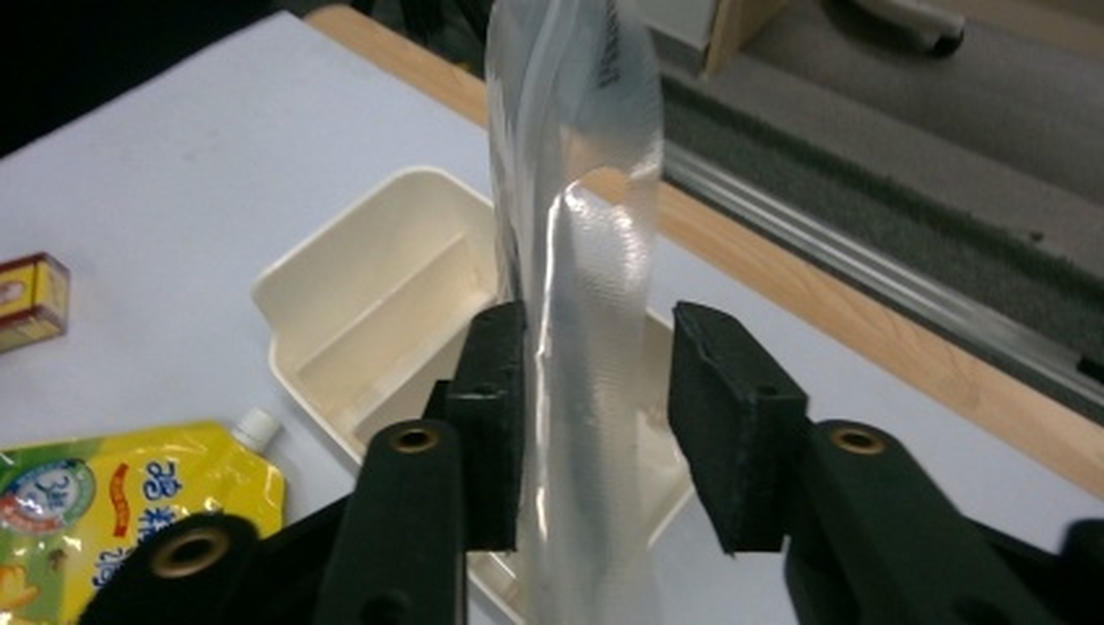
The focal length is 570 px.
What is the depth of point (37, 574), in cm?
28.7
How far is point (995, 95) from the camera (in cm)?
136.2
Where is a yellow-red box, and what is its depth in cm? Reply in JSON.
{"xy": [32, 274], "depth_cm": 38.0}
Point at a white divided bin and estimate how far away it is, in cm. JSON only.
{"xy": [347, 332], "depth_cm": 30.6}
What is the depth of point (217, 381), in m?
0.360
